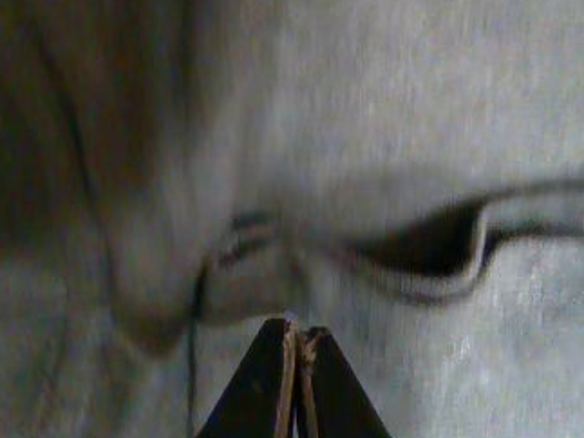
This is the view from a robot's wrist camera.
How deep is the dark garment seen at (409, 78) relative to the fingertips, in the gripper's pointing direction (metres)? Close to 0.027 metres.
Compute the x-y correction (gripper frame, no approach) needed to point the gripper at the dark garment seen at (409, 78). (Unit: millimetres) It's 20 millimetres to the right and 36 millimetres up.
